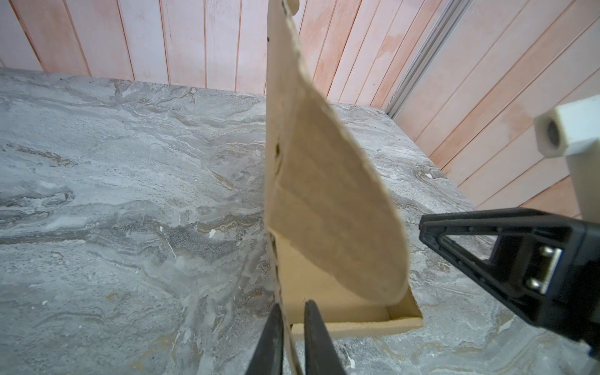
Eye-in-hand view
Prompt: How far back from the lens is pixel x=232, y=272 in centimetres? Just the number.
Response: 26.4

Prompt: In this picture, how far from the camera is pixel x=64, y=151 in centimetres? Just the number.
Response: 29.9

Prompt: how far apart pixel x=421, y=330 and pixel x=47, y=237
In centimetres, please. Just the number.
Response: 47.0

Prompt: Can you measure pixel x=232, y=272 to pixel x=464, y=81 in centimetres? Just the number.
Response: 74.6

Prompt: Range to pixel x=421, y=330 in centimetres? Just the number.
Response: 29.0

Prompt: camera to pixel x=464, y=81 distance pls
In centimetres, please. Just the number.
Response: 58.6

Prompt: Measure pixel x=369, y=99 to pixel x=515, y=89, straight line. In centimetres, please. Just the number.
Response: 35.4

